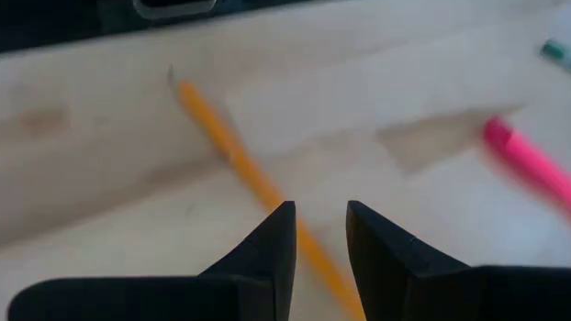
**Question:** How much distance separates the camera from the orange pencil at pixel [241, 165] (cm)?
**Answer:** About 14.1 centimetres

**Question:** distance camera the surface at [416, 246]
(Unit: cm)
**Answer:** About 6.8 centimetres

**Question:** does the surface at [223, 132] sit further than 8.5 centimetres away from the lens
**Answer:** Yes

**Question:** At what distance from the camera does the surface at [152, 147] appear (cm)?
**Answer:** About 13.9 centimetres

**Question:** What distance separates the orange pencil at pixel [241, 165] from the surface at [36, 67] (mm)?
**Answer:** About 112 millimetres

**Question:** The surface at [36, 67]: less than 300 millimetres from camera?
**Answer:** Yes

